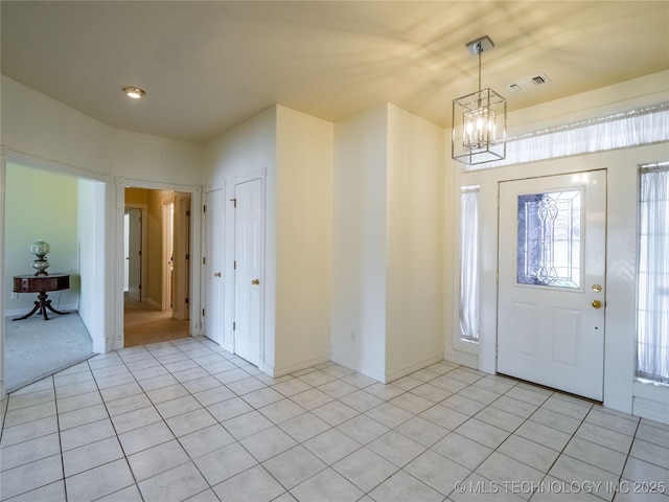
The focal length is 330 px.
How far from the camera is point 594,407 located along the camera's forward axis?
114 inches

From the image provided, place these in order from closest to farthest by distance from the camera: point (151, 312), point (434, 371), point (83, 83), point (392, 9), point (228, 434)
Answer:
point (392, 9) → point (228, 434) → point (83, 83) → point (434, 371) → point (151, 312)

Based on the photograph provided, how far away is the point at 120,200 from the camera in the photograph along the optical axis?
4.23 metres

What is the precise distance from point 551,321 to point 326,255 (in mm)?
2406

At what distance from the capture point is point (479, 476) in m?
2.02

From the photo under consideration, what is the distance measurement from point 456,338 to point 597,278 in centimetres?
155

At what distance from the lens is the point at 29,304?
6188 mm

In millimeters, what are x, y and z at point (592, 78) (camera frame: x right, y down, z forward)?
(2216, -1479, 2828)

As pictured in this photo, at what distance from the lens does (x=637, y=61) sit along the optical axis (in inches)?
101

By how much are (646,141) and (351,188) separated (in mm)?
2600

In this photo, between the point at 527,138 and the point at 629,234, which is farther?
the point at 527,138

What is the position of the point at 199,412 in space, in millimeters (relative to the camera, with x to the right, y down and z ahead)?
(-1133, 1352, 2754)

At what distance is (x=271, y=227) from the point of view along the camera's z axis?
352cm

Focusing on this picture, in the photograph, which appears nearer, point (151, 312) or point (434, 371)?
point (434, 371)

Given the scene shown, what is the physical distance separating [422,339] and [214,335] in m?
2.87

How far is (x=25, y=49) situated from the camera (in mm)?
2484

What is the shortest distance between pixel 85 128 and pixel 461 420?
491 cm

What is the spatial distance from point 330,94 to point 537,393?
138 inches

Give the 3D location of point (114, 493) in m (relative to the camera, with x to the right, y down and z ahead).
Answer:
(-1.23, 1.35, 1.84)

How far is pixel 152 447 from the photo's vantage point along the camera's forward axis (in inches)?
89.2

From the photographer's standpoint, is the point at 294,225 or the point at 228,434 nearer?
the point at 228,434

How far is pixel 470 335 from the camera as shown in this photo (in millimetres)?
3838

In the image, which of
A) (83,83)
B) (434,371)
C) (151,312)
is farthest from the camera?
(151,312)
